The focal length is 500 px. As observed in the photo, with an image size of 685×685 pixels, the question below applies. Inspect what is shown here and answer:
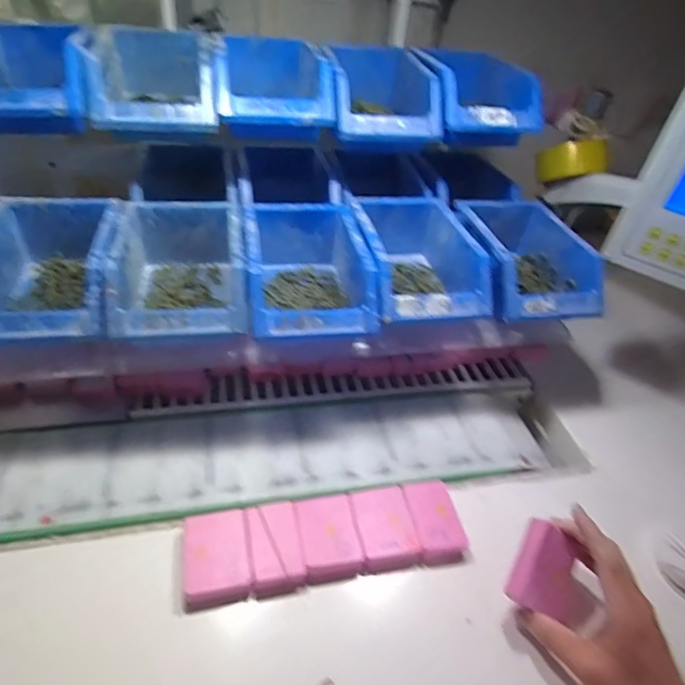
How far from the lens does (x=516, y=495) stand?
1.669ft

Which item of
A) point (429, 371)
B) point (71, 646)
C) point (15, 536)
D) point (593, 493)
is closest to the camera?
point (71, 646)

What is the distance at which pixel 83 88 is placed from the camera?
1.602 feet

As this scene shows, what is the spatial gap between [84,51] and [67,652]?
0.538 metres

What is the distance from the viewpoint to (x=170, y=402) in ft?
1.866

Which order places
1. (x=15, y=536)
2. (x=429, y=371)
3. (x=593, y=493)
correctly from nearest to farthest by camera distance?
(x=15, y=536), (x=593, y=493), (x=429, y=371)

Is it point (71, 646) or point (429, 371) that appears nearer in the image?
point (71, 646)

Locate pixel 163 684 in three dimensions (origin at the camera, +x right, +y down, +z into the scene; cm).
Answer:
(-13.1, 25.1, 36.5)

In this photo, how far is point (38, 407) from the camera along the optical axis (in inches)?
21.88

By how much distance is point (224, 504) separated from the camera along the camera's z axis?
0.466 m

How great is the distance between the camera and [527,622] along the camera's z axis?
0.400 m

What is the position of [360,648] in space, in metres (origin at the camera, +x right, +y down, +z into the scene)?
(0.014, 0.240, 0.390)

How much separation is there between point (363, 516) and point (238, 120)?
428 mm

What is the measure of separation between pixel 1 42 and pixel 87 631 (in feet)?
2.060

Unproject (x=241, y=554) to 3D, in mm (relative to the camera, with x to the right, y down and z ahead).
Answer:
(-86, 180, 423)

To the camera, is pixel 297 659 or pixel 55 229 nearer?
pixel 297 659

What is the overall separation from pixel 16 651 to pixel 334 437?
0.315 m

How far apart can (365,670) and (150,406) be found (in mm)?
346

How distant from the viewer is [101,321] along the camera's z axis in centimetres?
44.0

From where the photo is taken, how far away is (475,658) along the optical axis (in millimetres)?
392

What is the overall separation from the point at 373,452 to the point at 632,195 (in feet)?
1.394

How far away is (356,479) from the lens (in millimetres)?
506

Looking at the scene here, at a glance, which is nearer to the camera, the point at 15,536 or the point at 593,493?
the point at 15,536
